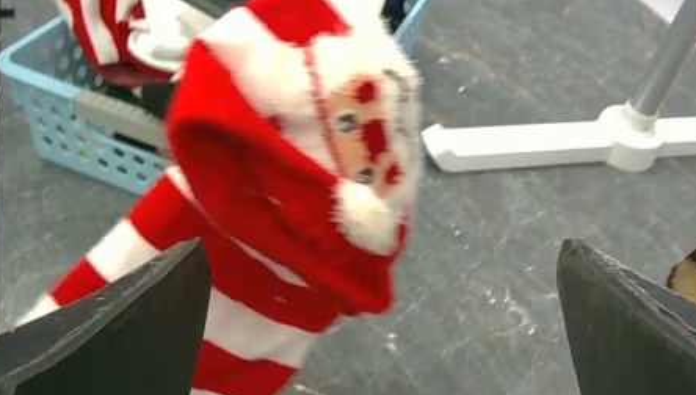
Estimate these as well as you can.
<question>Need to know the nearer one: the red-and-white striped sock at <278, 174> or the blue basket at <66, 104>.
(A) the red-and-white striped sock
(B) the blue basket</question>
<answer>(A) the red-and-white striped sock</answer>
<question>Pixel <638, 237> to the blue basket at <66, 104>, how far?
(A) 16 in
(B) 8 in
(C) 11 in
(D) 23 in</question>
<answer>(A) 16 in</answer>
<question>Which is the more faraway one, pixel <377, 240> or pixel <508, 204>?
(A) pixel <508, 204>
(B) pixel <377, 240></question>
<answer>(A) pixel <508, 204></answer>
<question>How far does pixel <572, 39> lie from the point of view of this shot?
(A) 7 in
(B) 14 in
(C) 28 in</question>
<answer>(C) 28 in</answer>
